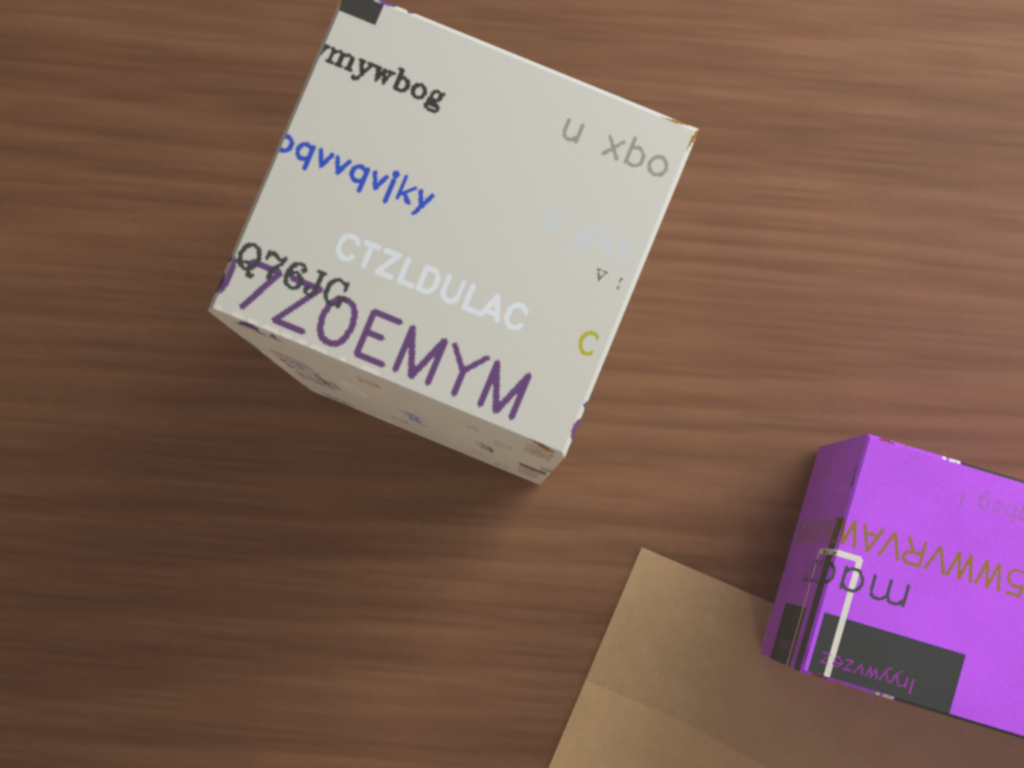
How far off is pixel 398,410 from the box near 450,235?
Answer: 101 mm
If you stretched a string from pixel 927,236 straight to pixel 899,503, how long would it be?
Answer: 115 mm
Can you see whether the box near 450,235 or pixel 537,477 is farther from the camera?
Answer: pixel 537,477
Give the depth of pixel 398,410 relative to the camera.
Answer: 468 mm
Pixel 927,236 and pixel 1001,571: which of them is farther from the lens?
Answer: pixel 927,236
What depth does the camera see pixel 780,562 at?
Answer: 579 mm
